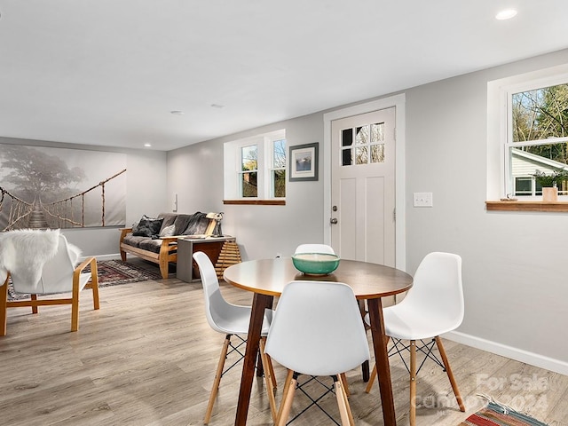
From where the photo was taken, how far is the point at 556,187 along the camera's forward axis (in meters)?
2.64

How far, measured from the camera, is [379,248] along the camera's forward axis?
3738mm

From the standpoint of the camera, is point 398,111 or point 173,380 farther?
point 398,111

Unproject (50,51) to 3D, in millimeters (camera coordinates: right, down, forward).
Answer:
(-1644, -1139, 2650)

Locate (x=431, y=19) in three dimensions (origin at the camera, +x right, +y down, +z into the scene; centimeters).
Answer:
(85, -111, 216)

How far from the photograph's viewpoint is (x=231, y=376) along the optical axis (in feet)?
8.06

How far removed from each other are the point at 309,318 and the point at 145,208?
680cm

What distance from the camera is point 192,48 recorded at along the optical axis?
2.60 m

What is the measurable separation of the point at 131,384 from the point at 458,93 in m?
3.23

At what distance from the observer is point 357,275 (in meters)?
2.12

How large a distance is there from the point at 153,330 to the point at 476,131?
3.17 meters

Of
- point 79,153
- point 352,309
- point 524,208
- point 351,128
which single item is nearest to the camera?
point 352,309

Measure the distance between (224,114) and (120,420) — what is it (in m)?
3.40

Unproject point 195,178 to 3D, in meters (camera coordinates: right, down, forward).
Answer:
(-1.60, -0.62, 6.83)

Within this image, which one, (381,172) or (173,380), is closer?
(173,380)

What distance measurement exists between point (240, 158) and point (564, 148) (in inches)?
169

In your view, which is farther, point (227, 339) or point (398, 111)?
point (398, 111)

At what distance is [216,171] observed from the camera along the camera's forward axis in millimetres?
6223

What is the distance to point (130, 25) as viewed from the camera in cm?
225

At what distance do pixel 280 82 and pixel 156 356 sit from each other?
2445 millimetres

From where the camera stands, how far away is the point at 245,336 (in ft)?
10.2

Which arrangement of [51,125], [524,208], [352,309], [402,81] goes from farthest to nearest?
[51,125] > [402,81] > [524,208] > [352,309]

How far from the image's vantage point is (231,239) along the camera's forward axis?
5.66 m
